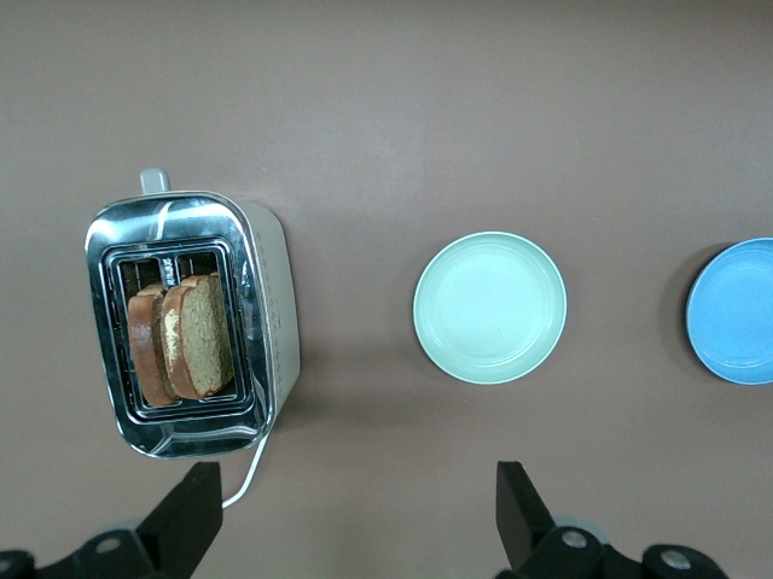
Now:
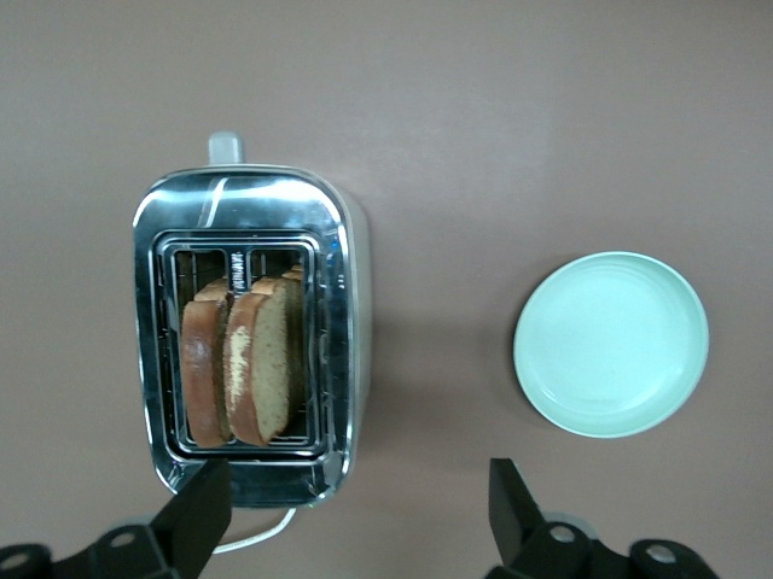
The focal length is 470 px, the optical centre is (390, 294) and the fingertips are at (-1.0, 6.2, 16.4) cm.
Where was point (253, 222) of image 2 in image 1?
[176, 234]
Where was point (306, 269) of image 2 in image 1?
[220, 265]
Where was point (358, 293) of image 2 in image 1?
[266, 281]
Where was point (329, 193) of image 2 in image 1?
[232, 208]
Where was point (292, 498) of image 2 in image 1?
[231, 444]
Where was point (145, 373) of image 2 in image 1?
[105, 359]
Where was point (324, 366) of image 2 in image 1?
[242, 337]
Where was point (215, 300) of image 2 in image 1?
[153, 295]
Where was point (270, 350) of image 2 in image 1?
[198, 327]
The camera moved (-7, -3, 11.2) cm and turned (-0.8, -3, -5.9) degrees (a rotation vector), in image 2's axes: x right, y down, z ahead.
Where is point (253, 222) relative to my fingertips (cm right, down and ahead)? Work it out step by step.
Match in image 1: (176, 234)
Lens distortion: small
With the camera's turn undone = (176, 234) rotated by (0.8, 3, 5.9) degrees = (212, 209)
Parallax in x = 212 − 253 = -41 px
Pixels from centre = 212 − 390 = -178 px
Depth = (focal length × move right − pixels from centre × move ahead) ÷ parallax = (470 × (-7) − (-178) × 11.2) ÷ (-41) = (-3290 − (-1993.6)) ÷ (-41) = -1296.4 ÷ (-41) = 31.6 cm
Right of the camera = (x − centre x) × depth ÷ focal length = (253 − 390) × 31.6 ÷ 470 = -9.2 cm
Down from the camera = (y − centre y) × depth ÷ focal length = (222 − 294) × 31.6 ÷ 470 = -4.8 cm
Offset = (right, down, depth) − fingertips = (-9.2, -4.8, 31.6) − (-1.0, 6.2, 16.4) = (-8.2, -11.0, 15.2) cm
Between the fingers? no
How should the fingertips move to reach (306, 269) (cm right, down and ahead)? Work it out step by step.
Match in image 1: (220, 265)
Lens distortion: small
With the camera's turn undone = (220, 265) rotated by (0.8, 3, 5.9) degrees = (251, 243)
Parallax in x = 251 − 306 = -55 px
Pixels from centre = 251 − 390 = -139 px
Depth = (focal length × move right − pixels from centre × move ahead) ÷ parallax = (470 × (-7) − (-139) × 11.2) ÷ (-55) = (-3290 − (-1556.8)) ÷ (-55) = -1733.2 ÷ (-55) = 31.5 cm
Right of the camera = (x − centre x) × depth ÷ focal length = (306 − 390) × 31.5 ÷ 470 = -5.6 cm
Down from the camera = (y − centre y) × depth ÷ focal length = (269 − 294) × 31.5 ÷ 470 = -1.7 cm
Offset = (right, down, depth) − fingertips = (-5.6, -1.7, 31.5) − (-1.0, 6.2, 16.4) = (-4.6, -7.9, 15.1) cm
Between the fingers? no
